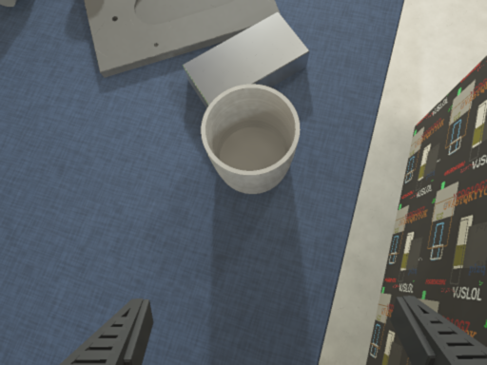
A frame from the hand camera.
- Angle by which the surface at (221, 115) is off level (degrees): 89
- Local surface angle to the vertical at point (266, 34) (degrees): 90
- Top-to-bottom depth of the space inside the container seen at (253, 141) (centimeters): 7.1
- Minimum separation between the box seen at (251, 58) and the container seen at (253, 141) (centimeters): 1.9
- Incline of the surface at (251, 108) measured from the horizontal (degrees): 88
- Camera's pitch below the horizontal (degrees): 74
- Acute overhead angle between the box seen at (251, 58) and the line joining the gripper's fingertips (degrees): 31
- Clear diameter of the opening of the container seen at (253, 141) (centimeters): 7.2
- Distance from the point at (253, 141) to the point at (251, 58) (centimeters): 8.3
